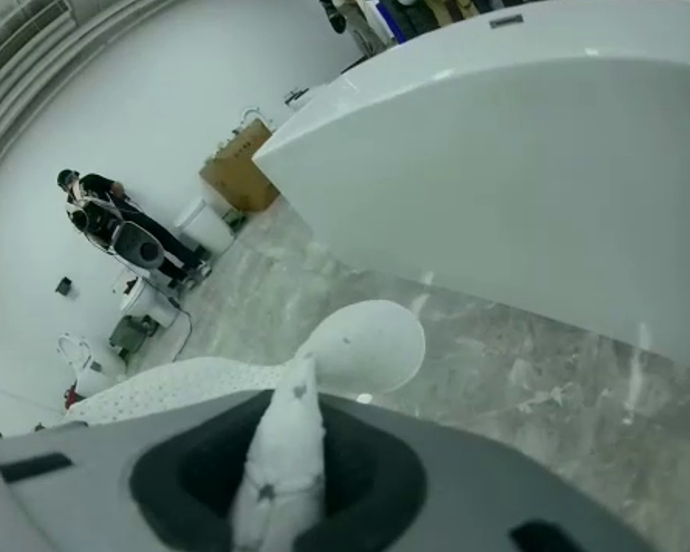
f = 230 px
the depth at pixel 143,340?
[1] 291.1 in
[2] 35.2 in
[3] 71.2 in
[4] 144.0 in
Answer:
[3] 71.2 in
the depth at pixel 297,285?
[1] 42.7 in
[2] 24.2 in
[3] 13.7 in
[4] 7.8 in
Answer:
[1] 42.7 in
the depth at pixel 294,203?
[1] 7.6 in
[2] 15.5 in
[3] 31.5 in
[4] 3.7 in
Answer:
[3] 31.5 in
